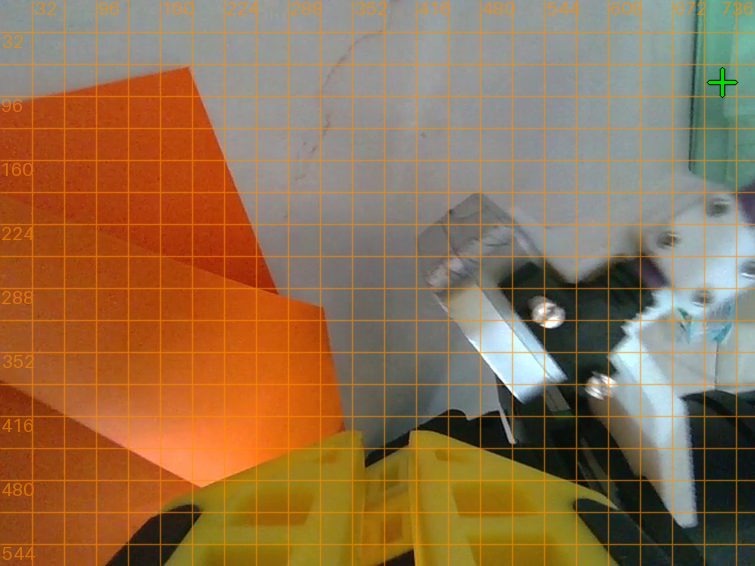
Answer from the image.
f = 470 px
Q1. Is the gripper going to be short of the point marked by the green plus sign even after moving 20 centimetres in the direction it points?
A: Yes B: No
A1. A

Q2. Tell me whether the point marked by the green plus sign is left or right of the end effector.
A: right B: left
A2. A

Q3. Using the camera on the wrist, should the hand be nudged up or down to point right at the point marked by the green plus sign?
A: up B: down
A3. A

